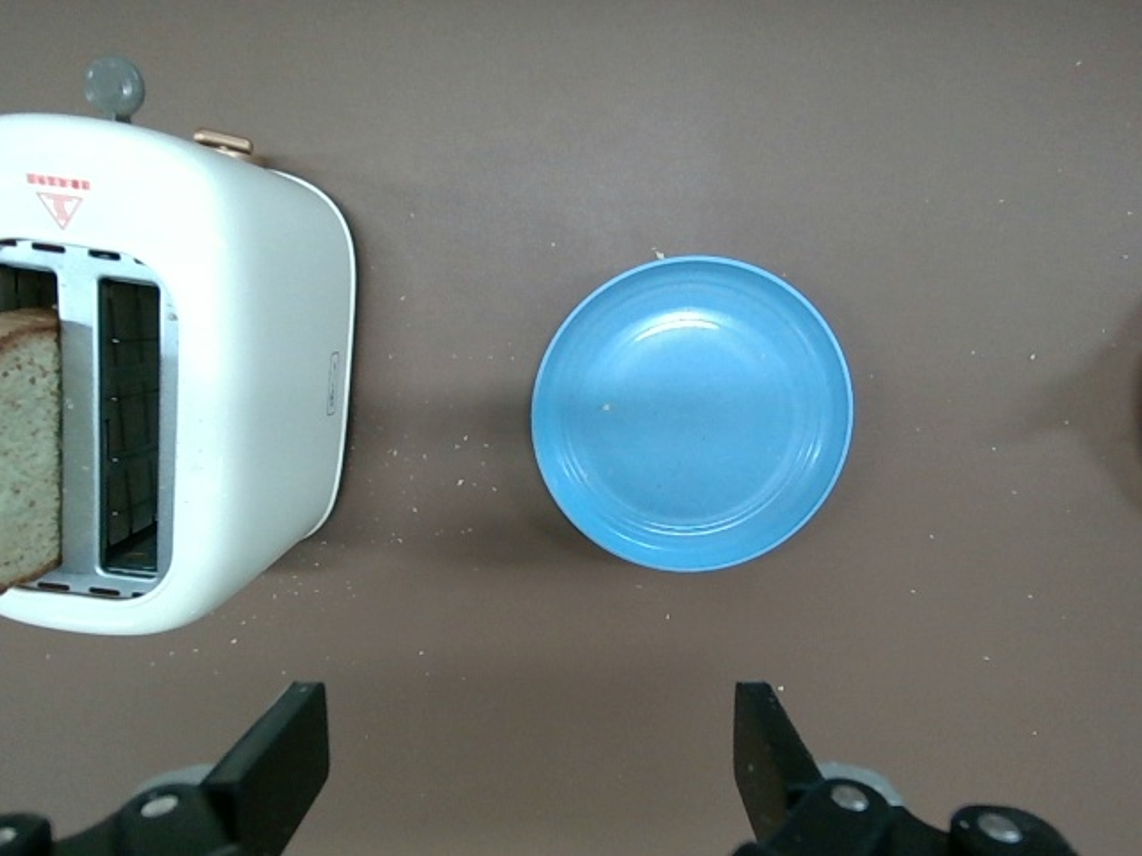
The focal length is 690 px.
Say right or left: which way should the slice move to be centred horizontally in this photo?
right
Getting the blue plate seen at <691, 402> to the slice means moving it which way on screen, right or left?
left
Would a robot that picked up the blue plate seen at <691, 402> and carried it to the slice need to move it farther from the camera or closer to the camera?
closer
